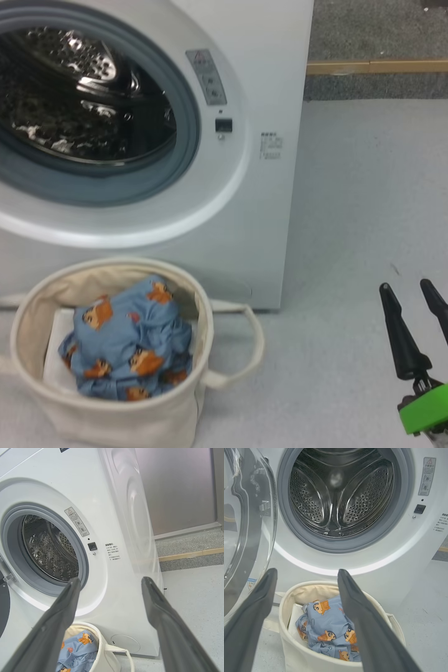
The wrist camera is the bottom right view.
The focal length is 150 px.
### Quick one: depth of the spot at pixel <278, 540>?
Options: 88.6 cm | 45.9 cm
45.9 cm

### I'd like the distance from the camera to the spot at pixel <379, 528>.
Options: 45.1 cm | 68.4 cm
45.1 cm

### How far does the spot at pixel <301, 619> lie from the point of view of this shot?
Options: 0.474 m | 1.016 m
0.474 m

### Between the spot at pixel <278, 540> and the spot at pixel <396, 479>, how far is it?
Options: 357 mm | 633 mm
357 mm

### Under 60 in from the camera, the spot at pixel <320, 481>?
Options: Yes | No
Yes

